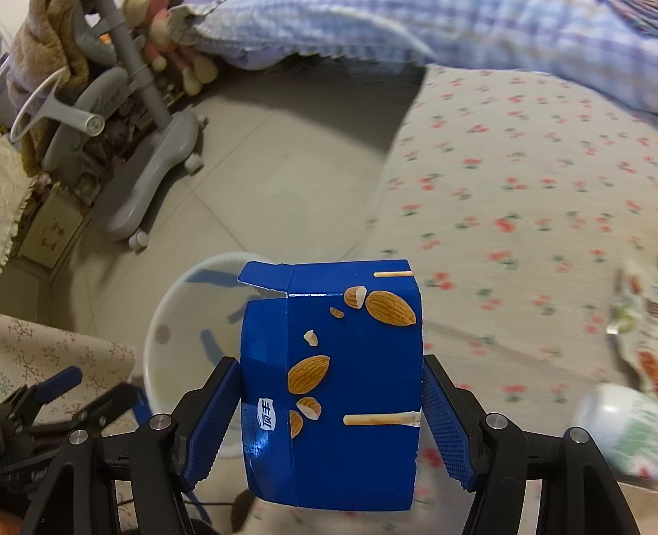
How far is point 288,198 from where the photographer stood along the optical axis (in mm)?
714

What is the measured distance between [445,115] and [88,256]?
1.398 metres

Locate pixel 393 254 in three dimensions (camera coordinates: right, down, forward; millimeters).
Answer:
(44, -16, 216)

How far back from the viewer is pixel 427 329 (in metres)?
0.182

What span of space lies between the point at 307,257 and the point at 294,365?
54.6 cm

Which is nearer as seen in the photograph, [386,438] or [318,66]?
[386,438]

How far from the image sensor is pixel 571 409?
0.126 meters

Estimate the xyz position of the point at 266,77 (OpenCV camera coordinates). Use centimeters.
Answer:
(-27.1, -83.6, 107.3)

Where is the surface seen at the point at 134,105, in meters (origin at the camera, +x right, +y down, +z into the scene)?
(-1.003, -0.874, 1.146)

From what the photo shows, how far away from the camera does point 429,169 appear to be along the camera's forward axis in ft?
0.774

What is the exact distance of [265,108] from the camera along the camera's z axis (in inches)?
37.40

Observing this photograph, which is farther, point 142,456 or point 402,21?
point 402,21

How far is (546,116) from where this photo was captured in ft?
0.678

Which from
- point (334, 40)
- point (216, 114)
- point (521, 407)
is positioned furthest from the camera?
point (216, 114)

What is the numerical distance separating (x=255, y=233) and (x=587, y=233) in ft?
2.160

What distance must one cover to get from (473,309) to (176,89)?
1622 millimetres

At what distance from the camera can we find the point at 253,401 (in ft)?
0.290

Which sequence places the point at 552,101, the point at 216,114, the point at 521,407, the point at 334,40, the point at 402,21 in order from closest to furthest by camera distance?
the point at 521,407 < the point at 552,101 < the point at 402,21 < the point at 334,40 < the point at 216,114

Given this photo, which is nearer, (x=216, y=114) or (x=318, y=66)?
(x=318, y=66)

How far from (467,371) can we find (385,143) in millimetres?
650

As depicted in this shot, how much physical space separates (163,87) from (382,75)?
1.117 meters

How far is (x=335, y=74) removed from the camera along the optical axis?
0.904m

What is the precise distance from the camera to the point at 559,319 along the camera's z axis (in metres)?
0.149
